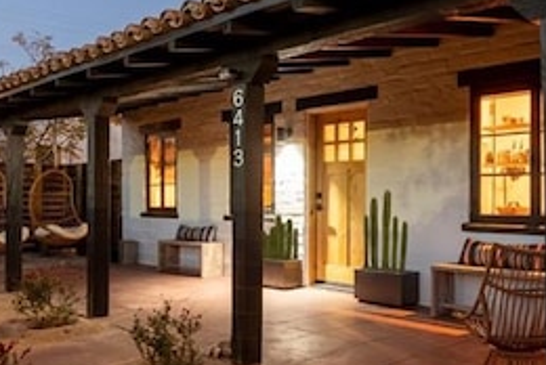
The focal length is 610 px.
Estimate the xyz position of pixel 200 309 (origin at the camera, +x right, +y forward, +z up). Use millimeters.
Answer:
(-719, 6570, -1349)

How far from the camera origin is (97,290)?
20.9 feet

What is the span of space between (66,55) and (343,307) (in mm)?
3596

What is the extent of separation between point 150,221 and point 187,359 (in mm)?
6632

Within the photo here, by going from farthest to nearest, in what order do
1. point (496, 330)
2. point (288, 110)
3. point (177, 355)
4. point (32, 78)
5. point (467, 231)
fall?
1. point (288, 110)
2. point (32, 78)
3. point (467, 231)
4. point (177, 355)
5. point (496, 330)

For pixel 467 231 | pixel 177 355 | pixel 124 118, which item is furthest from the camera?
pixel 124 118

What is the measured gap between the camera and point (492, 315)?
126 inches

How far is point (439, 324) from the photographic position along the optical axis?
5.37 meters

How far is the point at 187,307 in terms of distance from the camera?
22.1 feet

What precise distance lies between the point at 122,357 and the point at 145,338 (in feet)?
1.94

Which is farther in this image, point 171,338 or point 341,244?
point 341,244

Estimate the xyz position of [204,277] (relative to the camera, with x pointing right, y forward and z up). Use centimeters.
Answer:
(-92, 900, -139)

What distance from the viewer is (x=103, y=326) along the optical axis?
5946mm

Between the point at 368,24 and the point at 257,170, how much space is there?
4.62 ft

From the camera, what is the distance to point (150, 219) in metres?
10.8

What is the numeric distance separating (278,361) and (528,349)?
1.95 m

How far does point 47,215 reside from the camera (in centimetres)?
1314

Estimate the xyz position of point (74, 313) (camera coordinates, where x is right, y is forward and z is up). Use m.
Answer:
(-1.86, 6.22, -1.28)

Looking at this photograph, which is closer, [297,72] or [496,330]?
[496,330]

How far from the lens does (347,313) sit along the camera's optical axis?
235 inches

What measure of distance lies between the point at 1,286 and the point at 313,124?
477 centimetres

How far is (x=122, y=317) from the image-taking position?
6.32m

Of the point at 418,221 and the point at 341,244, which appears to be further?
the point at 341,244
